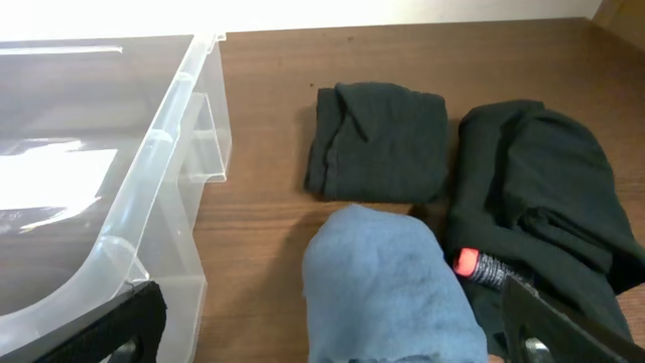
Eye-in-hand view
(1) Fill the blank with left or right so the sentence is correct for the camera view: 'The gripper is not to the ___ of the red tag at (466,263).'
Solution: right
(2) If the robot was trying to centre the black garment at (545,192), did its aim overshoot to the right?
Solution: no
